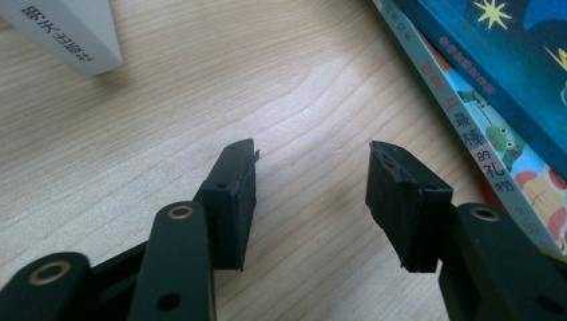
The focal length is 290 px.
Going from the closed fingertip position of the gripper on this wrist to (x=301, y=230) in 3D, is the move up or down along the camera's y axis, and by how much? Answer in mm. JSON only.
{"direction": "down", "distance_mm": 24}

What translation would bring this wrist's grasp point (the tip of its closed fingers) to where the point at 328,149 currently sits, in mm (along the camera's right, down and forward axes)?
(9, -7, 9)

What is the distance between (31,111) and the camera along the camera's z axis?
10.4cm

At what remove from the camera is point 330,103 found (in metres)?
0.127

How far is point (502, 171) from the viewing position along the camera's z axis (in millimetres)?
109

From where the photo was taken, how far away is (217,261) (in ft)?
0.247

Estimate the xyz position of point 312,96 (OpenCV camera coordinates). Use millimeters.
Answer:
(12, -28, 126)

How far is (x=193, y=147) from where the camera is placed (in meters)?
0.111

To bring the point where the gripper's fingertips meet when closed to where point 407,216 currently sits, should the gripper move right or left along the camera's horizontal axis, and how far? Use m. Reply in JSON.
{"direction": "right", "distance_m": 0.021}

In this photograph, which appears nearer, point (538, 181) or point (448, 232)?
point (448, 232)

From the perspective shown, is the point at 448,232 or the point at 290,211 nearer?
the point at 448,232

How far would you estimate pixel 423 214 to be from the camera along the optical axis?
0.069 m

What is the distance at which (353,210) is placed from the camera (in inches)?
4.51

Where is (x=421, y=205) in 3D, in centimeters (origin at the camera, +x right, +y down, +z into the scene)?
(3.2, 1.0, 6.8)

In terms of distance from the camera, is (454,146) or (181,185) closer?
(181,185)

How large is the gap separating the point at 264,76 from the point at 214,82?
0.021m

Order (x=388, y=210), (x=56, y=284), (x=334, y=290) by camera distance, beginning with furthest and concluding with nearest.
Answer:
(x=334, y=290) > (x=388, y=210) > (x=56, y=284)

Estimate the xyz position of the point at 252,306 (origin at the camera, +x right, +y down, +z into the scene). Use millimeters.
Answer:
(-11, 50, 99)

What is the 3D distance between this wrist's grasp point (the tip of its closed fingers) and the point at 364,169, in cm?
2.5

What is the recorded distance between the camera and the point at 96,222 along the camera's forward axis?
0.320 ft

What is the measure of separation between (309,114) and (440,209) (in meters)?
0.068

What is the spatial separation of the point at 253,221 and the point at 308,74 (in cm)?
6.8

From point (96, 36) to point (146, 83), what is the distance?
2.6 centimetres

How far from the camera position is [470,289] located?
2.43 inches

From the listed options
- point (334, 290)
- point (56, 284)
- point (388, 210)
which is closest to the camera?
point (56, 284)

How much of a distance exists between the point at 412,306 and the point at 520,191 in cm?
5.8

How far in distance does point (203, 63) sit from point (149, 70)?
22mm
